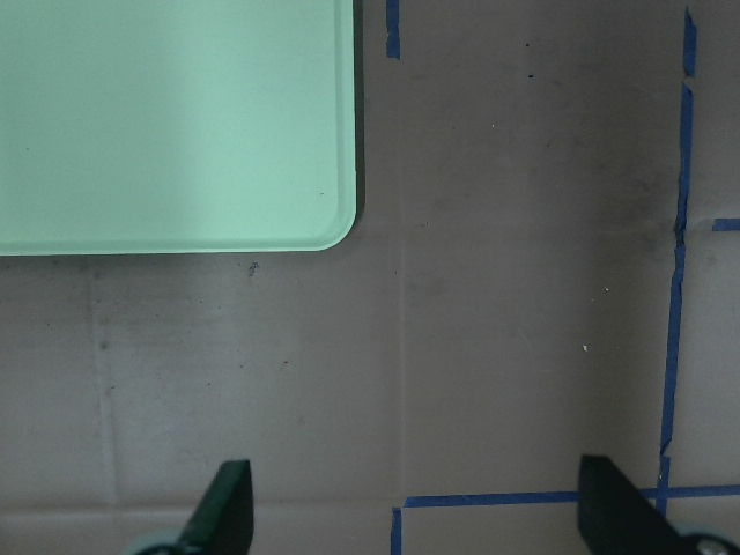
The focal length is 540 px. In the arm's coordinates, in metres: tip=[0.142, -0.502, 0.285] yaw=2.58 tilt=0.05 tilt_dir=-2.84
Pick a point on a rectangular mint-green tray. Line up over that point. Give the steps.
Rectangular mint-green tray: pixel (174, 116)
Spot straight below the gripper: (377, 321)
Offset right in the picture ≈ -0.155 m
Offset up in the picture ≈ 0.167 m
Picture right, in the arm's axes = (cos(yaw), sin(yaw)) = (cos(2.58), sin(2.58)) = (-0.846, 0.533)
Picture up, in the arm's axes = (-sin(yaw), cos(yaw)) = (-0.533, -0.846)
Move = offset right × picture right + offset up × picture up = -0.155 × (-0.846, 0.533) + 0.167 × (-0.533, -0.846) = (0.042, -0.224) m
Goal = tip + move = (0.142, -0.502) + (0.042, -0.224) = (0.184, -0.726) m
Length of the move = √(0.042² + (-0.224)²) = 0.228 m
Lined up before the move (within 0.02 m)? 0.228 ≥ 0.02, so no
